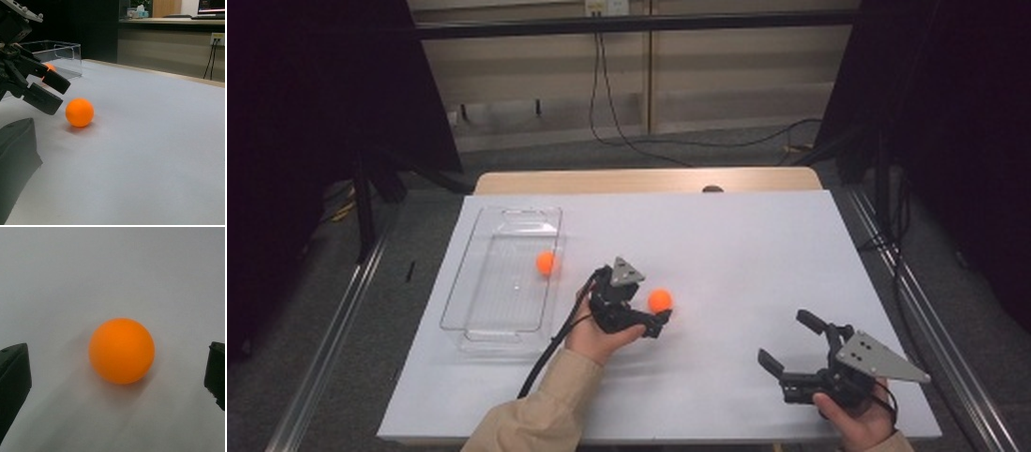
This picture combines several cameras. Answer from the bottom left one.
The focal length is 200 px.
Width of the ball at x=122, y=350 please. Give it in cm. approximately 3.8 cm
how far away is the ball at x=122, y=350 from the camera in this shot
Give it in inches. approximately 4.3 in
